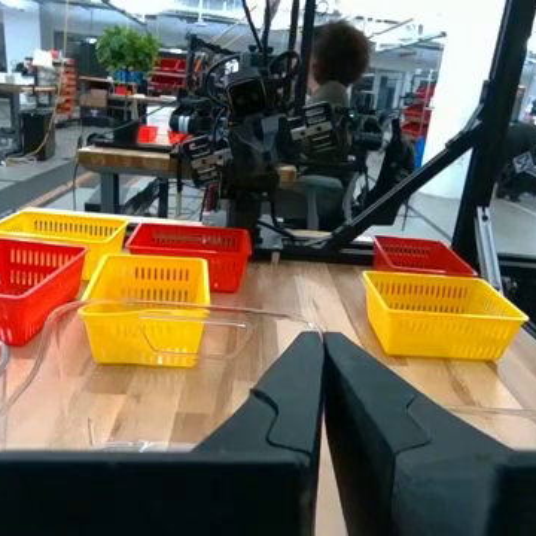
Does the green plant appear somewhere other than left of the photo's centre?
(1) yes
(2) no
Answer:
(2) no
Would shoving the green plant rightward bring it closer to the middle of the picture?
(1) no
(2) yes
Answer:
(2) yes
